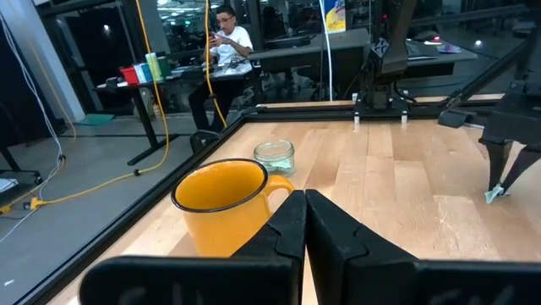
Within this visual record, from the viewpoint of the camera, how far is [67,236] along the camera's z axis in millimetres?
1897

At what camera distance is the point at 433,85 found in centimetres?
100.5

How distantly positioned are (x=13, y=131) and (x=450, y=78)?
4669mm

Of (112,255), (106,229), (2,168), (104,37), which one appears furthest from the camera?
(104,37)

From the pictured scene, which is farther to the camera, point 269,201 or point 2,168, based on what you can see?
point 2,168

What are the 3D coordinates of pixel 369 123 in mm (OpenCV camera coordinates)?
(238, -80, 671)

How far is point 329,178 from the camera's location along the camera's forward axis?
0.47m

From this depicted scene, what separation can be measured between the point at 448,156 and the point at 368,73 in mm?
264

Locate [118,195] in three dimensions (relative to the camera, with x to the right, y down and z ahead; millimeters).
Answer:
(-1329, 338, 2342)

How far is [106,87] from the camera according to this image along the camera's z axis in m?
2.53

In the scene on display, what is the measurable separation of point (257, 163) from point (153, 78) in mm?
2322

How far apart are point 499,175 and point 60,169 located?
3794 millimetres

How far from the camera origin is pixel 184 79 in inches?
91.86

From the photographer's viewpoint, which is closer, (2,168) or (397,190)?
(397,190)

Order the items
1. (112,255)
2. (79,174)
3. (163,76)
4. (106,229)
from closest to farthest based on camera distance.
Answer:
(112,255) → (106,229) → (163,76) → (79,174)

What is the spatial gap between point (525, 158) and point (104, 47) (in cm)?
484.9

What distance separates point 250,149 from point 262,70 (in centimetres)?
65.9

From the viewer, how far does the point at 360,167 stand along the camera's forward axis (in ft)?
1.61

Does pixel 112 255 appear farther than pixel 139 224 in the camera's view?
No

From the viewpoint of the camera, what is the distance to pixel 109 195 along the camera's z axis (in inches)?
93.11

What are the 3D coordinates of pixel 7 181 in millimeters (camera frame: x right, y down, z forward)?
(-2597, 250, 2648)

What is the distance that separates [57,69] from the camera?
4.17 metres

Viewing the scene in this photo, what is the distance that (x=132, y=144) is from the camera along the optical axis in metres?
3.46
